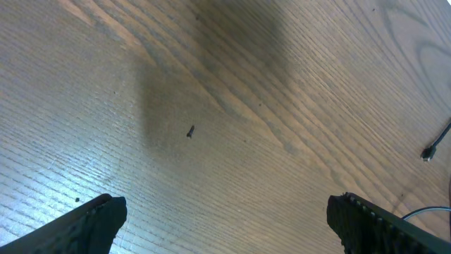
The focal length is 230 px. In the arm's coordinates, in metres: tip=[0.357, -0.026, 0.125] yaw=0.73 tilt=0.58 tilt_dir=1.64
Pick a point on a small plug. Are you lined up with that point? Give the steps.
Small plug: at (428, 152)
Going straight down, the gripper lands at: (173, 161)
Error right in the image ~ 0.388 m
Error up in the image ~ -0.005 m (measured in the arm's xy plane; from this camera angle, the point appears above the landing spot)
Image right, in the arm's axes = (cos(yaw), sin(yaw)) = (cos(0.73), sin(0.73)) = (0.745, 0.667)
Image up, in the arm's axes = (-sin(yaw), cos(yaw)) = (-0.667, 0.745)
Move = error right * image right + error up * image up = 0.388 * (0.745, 0.667) + (-0.005) * (-0.667, 0.745) = (0.292, 0.255) m
Goal = tip + move = (0.357, -0.026) + (0.292, 0.255) = (0.649, 0.229) m
Distance to move = sqrt(0.292**2 + 0.255**2) = 0.388 m
Lined up (within 0.02 m)? 0.388 >= 0.02, so no
